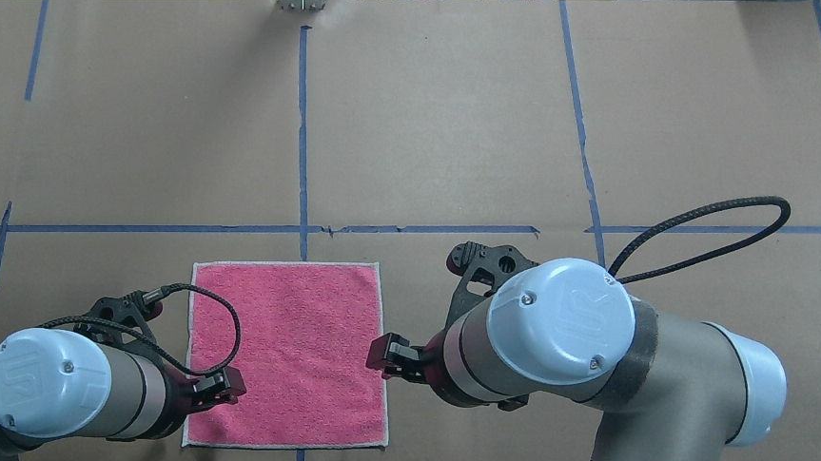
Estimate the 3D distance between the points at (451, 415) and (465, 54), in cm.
55.2
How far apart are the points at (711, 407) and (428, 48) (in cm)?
75.7
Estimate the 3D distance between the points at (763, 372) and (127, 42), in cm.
93.4
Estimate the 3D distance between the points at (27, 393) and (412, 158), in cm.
64.6
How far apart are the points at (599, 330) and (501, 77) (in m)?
0.701
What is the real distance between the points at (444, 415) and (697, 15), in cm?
76.0
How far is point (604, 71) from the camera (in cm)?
99.0
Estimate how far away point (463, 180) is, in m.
0.929
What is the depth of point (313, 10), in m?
1.021
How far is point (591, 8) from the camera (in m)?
1.040
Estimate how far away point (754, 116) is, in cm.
97.5
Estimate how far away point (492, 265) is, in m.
0.568
